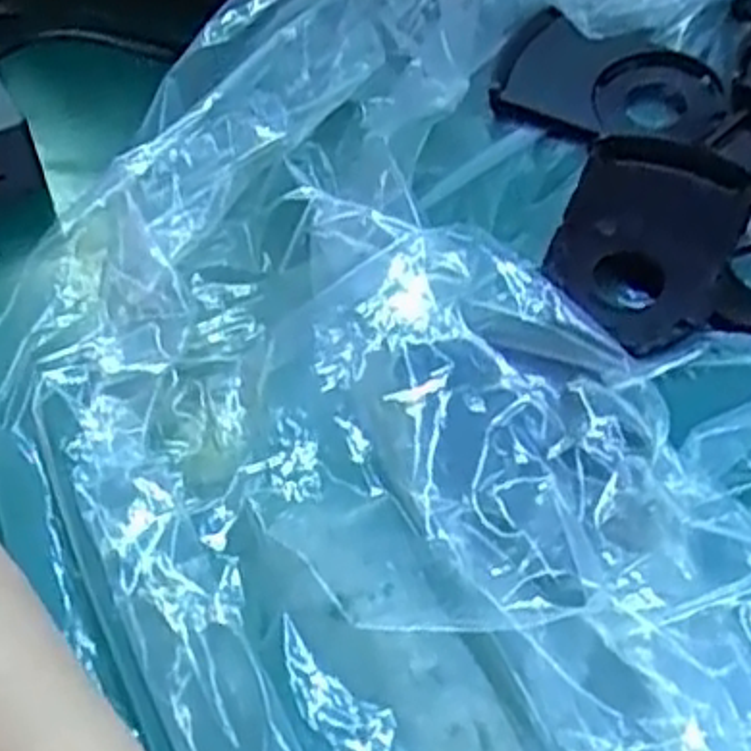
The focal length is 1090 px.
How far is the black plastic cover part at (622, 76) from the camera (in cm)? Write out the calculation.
Edge pixels: (502, 51), (723, 117)
Actual size ≈ 9.5 cm
Size in the image = √((723 - 502)² + (117 - 51)²) = 231 px
Distance from the camera = focal length · actual size / size in the image = 1090 · 9.5 / 231 = 44.8 cm
